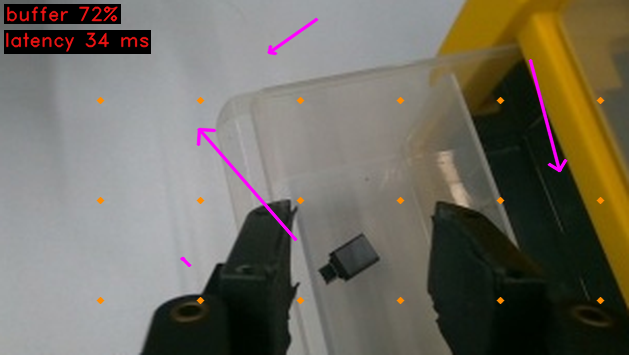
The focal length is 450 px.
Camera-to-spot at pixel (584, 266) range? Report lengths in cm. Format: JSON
{"value_cm": 19.6}

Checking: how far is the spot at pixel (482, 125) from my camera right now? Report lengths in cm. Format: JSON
{"value_cm": 21.7}

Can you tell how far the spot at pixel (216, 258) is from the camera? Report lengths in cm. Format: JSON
{"value_cm": 22.6}

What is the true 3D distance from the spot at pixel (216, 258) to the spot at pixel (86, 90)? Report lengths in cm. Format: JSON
{"value_cm": 12.1}

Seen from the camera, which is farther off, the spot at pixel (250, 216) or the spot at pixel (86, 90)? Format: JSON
{"value": "spot at pixel (86, 90)"}

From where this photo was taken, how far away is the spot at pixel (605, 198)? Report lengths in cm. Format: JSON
{"value_cm": 12.3}

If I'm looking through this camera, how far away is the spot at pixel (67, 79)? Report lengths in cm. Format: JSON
{"value_cm": 25.5}

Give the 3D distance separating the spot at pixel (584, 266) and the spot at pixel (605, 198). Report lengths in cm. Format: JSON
{"value_cm": 8.9}

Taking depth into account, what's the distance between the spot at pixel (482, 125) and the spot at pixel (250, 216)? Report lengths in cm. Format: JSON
{"value_cm": 15.6}

